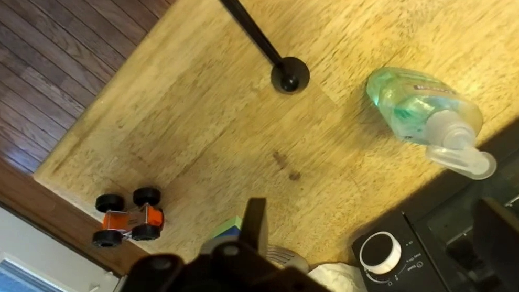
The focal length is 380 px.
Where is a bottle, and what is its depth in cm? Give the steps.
Position in the image: (433, 119)
Edges: (418, 143), (454, 90)
Apparent size = √((454 − 418)² + (143 − 90)²) = 64 px
True size ≈ 4.9 cm
Depth = focal length × true size ÷ apparent size = 380 × 4.9 ÷ 64 = 29.1 cm
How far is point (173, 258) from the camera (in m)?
0.11
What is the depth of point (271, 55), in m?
0.37
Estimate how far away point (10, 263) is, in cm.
146.0
